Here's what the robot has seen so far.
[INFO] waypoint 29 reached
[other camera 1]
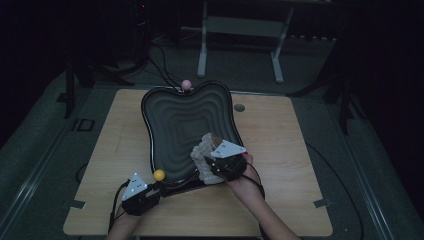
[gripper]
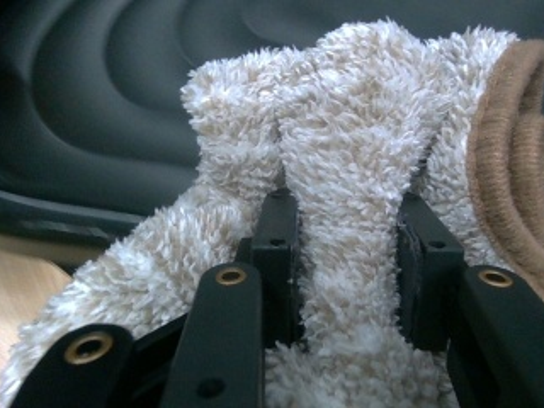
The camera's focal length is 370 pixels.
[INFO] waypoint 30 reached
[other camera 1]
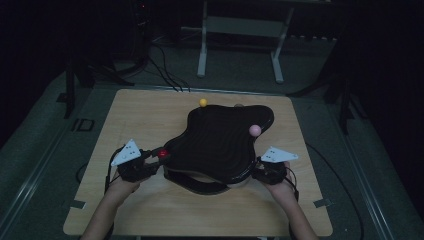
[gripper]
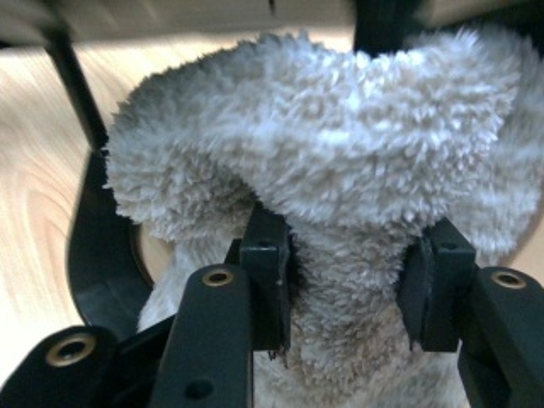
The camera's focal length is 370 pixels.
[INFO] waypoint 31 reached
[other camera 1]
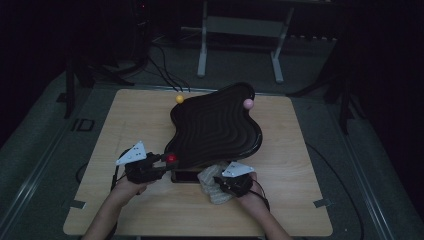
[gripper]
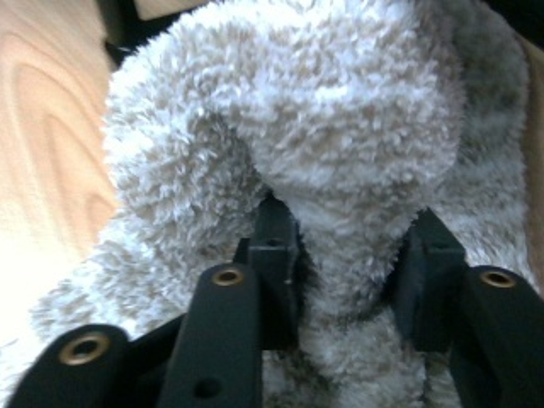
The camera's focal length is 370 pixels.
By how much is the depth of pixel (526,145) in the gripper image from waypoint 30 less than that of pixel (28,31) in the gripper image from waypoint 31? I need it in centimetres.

9.0 centimeters

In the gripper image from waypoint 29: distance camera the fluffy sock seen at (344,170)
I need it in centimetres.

around 9.6 centimeters

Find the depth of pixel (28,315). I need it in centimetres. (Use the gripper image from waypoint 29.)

around 20.6 centimeters

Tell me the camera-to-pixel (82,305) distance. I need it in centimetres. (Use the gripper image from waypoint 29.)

around 9.2 centimeters

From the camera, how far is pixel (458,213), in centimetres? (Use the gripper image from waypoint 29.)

around 10.0 centimeters

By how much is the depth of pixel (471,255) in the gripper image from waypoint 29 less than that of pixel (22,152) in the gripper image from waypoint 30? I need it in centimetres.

23.9 centimeters

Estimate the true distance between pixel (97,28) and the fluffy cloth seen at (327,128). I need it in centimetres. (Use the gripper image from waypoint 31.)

around 18.1 centimeters

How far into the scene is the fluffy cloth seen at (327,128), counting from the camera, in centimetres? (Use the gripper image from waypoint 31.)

around 7.3 centimeters

